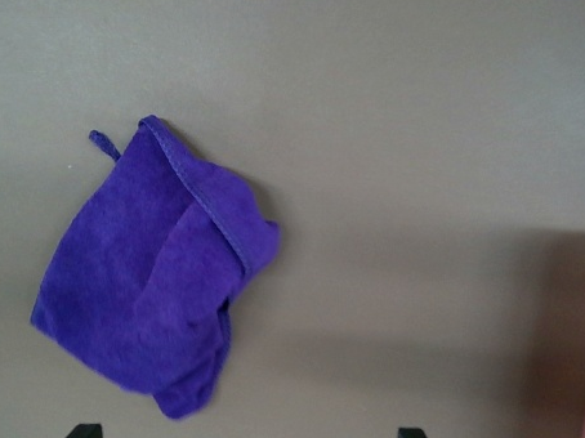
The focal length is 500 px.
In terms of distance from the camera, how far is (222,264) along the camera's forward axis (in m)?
0.303

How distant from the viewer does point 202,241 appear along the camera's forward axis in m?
0.301

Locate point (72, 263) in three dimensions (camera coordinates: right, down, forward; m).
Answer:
(-0.148, 0.030, 0.332)

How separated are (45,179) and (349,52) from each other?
0.221 metres

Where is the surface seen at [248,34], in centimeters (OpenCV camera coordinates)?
(-2.8, -11.6, 32.4)

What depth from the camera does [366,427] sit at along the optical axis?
36.3cm

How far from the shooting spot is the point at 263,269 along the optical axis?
34.7 cm

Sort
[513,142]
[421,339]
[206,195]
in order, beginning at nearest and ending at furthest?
[206,195] → [513,142] → [421,339]

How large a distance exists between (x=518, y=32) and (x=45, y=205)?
331 mm

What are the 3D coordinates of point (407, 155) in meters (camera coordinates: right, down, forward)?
(0.075, -0.041, 0.331)

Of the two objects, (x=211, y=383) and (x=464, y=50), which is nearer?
(x=464, y=50)

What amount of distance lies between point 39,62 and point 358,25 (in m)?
0.208

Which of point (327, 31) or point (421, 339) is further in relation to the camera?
point (421, 339)

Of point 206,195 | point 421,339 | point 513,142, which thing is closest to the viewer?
point 206,195

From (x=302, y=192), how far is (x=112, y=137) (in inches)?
5.21

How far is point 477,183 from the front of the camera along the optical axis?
0.332 metres

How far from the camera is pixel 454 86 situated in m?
0.324

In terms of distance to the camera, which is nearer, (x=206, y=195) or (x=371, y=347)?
(x=206, y=195)

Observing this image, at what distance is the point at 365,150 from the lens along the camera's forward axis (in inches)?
13.07

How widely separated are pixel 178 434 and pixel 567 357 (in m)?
0.292

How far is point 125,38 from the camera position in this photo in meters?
0.327

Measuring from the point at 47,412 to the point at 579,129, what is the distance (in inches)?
16.93

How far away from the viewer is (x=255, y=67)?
0.327 metres
